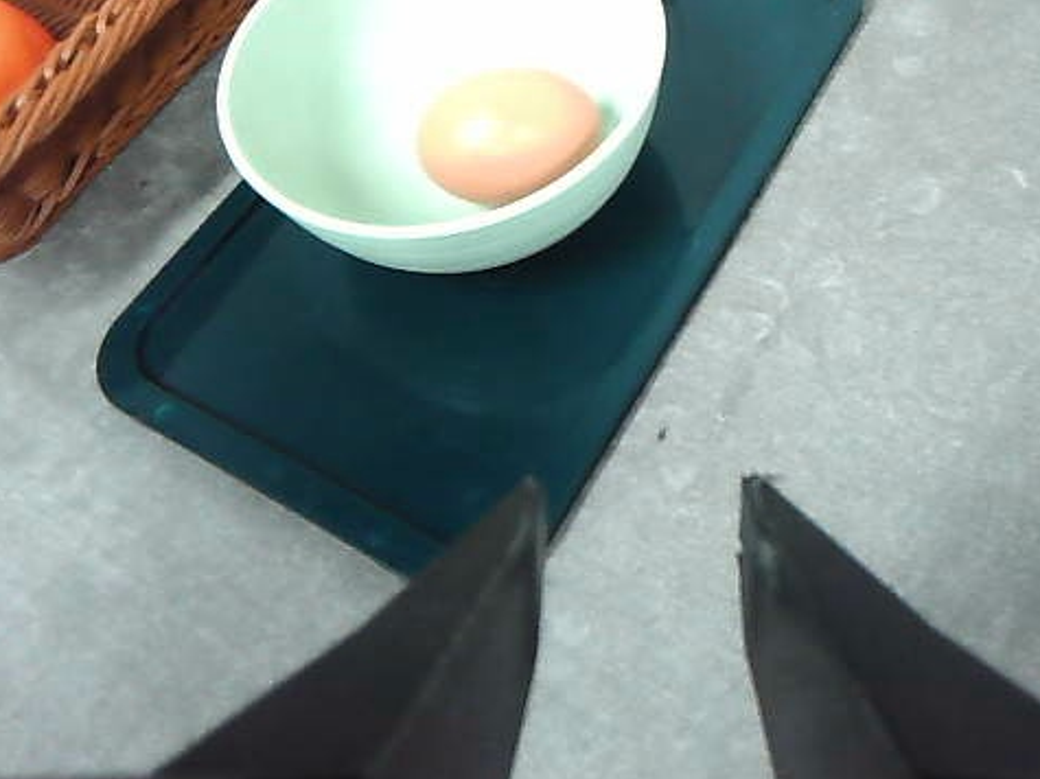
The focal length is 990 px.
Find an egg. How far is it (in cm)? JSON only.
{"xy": [504, 130], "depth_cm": 29.9}
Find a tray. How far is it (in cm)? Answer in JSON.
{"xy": [384, 399], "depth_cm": 30.3}
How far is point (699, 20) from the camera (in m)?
0.370
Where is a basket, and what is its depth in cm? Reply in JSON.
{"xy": [160, 3], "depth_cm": 32.7}
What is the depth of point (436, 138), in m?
0.311
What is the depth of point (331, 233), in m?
0.270
